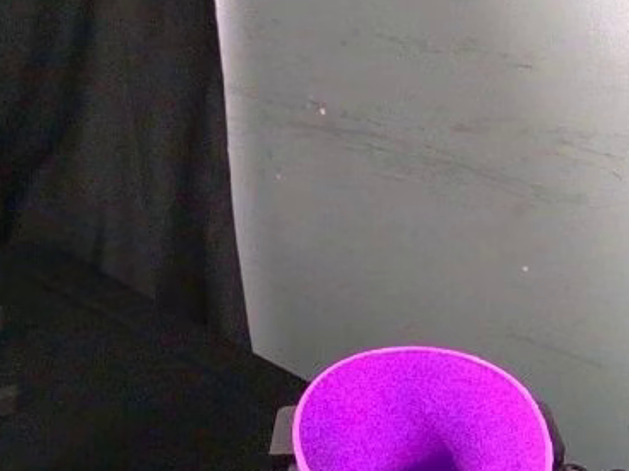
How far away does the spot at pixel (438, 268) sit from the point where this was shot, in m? 0.870
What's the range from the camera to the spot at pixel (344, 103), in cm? 90.2
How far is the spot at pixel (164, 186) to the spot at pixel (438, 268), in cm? 43.1
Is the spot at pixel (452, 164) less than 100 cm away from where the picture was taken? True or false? true
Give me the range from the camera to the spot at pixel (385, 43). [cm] 83.0
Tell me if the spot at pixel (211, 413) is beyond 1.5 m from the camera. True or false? false
